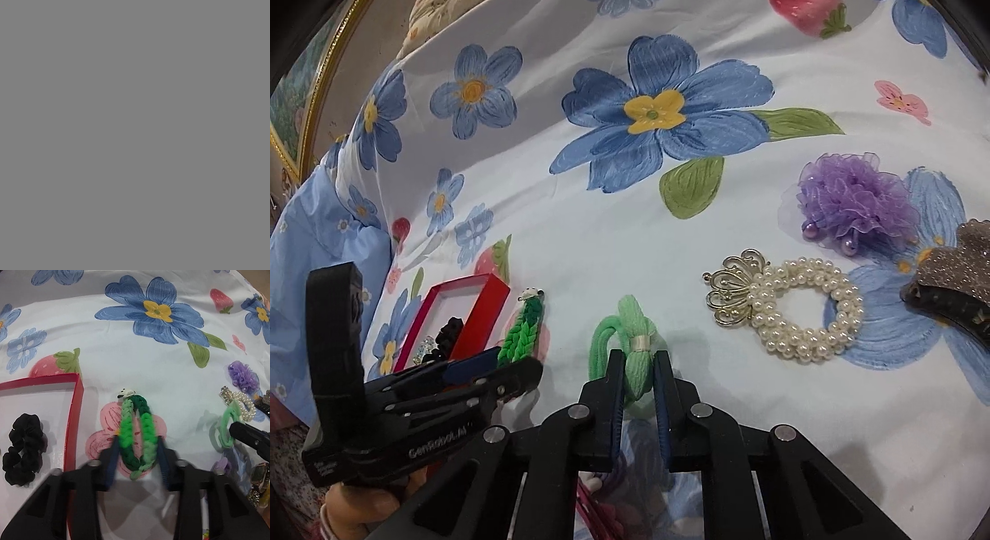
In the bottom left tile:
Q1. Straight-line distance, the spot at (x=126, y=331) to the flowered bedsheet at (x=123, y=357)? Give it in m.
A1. about 0.07m

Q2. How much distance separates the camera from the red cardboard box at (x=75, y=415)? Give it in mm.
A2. about 119mm

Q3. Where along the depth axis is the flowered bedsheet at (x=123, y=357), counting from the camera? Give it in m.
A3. about 0.17m

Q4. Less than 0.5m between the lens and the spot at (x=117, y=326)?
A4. yes

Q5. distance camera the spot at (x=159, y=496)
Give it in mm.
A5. about 100mm

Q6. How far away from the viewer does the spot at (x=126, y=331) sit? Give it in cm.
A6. about 20cm

